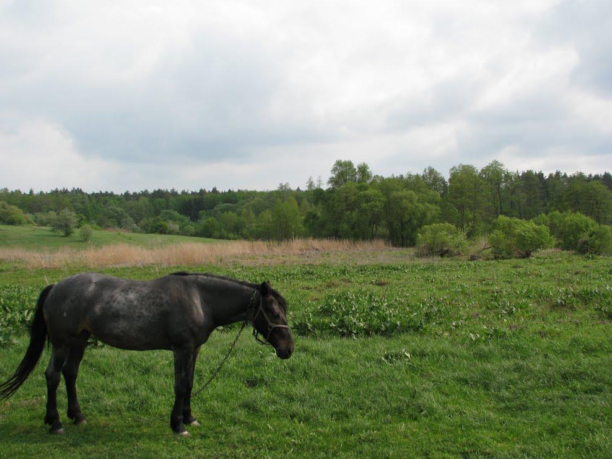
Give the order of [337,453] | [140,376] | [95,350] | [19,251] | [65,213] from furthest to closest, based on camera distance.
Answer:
[65,213] > [19,251] > [95,350] > [140,376] > [337,453]

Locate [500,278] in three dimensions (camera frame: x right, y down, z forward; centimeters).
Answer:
(757, 191, 1533)

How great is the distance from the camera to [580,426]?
4518 mm

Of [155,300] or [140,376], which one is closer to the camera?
[155,300]

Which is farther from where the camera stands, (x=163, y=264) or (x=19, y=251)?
(x=19, y=251)

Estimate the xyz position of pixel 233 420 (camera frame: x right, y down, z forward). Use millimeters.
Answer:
(-931, 2442, 5034)

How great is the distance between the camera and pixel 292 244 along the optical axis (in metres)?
34.6

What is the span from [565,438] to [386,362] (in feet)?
9.34

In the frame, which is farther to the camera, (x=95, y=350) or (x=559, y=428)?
(x=95, y=350)

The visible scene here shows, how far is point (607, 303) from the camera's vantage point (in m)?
9.93

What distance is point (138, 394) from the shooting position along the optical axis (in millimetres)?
5760

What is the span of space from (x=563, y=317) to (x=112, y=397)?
31.9 ft

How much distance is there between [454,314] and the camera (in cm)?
1006

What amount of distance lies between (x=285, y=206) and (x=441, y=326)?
51199mm

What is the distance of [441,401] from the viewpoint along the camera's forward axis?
17.4 ft

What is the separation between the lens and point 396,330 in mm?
8905

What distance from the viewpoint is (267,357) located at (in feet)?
23.6

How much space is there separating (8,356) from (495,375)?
347 inches

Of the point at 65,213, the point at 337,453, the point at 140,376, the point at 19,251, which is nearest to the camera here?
the point at 337,453

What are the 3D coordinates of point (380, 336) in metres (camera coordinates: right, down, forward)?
(1.62, 2.35, 8.62)

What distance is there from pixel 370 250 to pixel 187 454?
3507 centimetres

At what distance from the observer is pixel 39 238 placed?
46.8m

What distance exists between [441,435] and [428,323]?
16.4 feet
